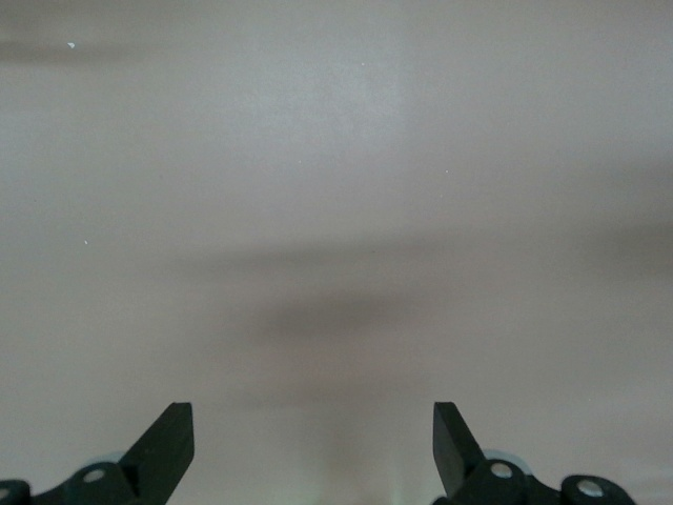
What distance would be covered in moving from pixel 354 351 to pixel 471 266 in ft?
0.683

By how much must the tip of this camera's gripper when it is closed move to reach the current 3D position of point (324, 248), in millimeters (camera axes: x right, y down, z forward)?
(-11, -74, 397)

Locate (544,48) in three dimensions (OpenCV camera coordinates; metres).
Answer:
(0.257, -0.262, 0.507)

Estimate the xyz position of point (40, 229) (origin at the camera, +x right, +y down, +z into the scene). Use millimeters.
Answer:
(-401, -36, 540)

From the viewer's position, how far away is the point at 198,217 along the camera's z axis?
0.544m

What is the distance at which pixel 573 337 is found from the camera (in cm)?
60.7

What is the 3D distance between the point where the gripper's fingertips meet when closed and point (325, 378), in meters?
0.460

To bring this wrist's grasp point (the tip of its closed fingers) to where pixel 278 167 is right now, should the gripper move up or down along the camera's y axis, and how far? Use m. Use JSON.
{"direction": "up", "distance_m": 0.179}

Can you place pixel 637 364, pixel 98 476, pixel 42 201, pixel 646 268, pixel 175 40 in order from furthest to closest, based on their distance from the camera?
pixel 637 364 → pixel 646 268 → pixel 42 201 → pixel 175 40 → pixel 98 476

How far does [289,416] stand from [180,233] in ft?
1.040

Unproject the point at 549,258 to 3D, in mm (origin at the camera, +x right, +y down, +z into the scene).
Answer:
(297, 2, 575)

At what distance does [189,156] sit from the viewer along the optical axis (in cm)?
52.5

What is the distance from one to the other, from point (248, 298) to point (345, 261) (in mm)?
146

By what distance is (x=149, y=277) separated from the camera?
0.562 m

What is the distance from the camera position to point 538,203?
21.89 inches

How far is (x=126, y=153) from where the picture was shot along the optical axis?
0.521 m

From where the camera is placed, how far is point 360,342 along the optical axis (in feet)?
1.957

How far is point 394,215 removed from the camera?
55.3cm

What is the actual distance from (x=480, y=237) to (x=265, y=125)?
32.4 cm

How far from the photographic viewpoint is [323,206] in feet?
1.793

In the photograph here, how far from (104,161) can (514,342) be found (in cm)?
62.3

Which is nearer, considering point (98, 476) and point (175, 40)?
point (98, 476)

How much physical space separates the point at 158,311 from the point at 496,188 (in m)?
0.499

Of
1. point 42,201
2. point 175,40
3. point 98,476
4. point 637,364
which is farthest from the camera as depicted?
point 637,364

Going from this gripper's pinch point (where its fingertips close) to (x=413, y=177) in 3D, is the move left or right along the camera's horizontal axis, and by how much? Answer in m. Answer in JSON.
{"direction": "right", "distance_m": 0.109}

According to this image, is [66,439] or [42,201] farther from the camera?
[66,439]
